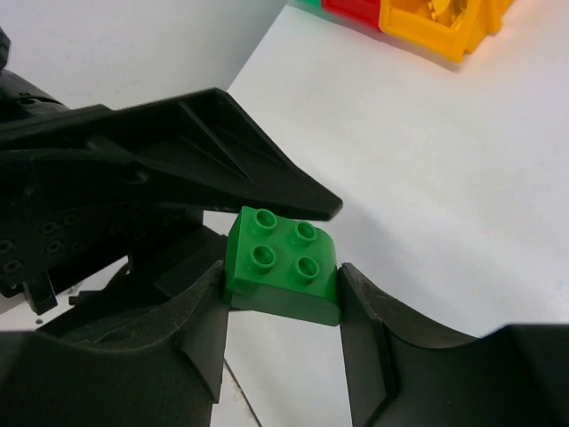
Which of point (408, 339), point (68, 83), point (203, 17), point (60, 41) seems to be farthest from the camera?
point (203, 17)

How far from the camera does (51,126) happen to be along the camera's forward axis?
0.111 meters

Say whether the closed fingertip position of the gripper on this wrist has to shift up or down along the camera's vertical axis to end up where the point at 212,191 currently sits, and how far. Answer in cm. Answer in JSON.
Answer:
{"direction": "up", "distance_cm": 3.2}

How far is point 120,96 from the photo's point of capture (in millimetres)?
623

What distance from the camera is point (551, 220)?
0.301m

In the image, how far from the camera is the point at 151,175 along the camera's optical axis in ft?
0.403

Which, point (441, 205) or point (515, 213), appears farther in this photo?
point (441, 205)

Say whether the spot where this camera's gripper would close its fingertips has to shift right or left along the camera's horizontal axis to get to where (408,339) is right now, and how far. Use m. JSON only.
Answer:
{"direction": "right", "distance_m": 0.025}

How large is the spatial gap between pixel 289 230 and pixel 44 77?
608 millimetres

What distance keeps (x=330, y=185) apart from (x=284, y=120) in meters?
0.144

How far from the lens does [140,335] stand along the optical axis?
0.074 metres

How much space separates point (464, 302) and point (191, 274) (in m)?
0.263

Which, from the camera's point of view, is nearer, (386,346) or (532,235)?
(386,346)

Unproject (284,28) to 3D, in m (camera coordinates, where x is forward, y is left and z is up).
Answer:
(0.590, 0.008, 0.319)

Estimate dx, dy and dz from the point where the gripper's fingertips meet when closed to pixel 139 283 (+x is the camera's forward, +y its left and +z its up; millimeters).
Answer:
(21, 71, -10)

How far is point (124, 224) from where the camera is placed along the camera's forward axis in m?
0.163

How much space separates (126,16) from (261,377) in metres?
0.583

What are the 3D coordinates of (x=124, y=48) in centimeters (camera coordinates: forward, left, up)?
(58.2, 27.7, 28.1)

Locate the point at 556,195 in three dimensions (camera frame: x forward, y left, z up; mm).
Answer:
(304, -235, 18)

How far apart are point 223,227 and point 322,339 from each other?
0.228 metres

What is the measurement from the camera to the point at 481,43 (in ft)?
1.248

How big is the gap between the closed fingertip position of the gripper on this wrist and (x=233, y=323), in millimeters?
362

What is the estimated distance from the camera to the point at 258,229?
12.5cm

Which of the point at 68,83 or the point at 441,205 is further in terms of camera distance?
the point at 68,83

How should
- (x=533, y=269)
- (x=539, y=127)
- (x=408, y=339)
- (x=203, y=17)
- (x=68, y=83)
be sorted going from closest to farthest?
(x=408, y=339)
(x=533, y=269)
(x=539, y=127)
(x=68, y=83)
(x=203, y=17)

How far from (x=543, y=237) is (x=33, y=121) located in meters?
0.362

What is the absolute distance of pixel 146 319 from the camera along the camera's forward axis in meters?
0.086
